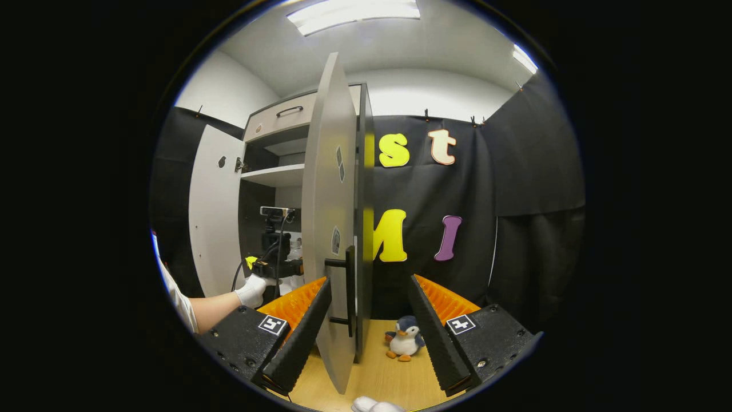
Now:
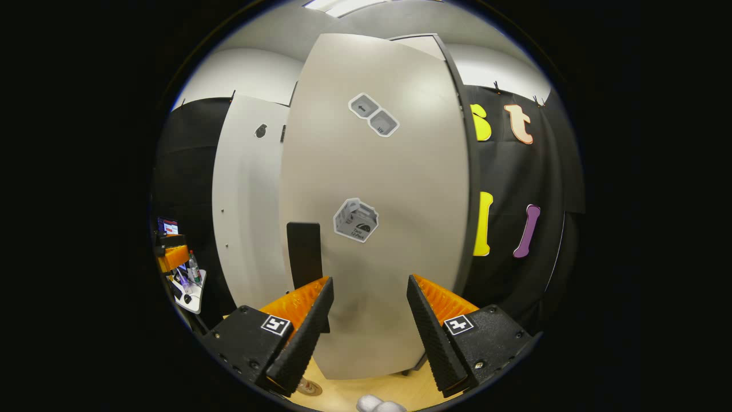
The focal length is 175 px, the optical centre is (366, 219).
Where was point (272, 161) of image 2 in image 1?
[230, 188]
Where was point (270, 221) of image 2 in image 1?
[227, 237]
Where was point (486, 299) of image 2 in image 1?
hidden
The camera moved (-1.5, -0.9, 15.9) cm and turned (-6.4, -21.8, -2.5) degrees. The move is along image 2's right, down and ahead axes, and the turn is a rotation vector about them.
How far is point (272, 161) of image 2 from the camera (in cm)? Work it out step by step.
In image 1: (230, 188)
Lens distortion: too large to triangulate
Estimated depth ≈ 41.1 cm
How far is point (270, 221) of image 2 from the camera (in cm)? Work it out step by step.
In image 1: (227, 237)
Lens distortion: too large to triangulate
Estimated depth ≈ 43.4 cm
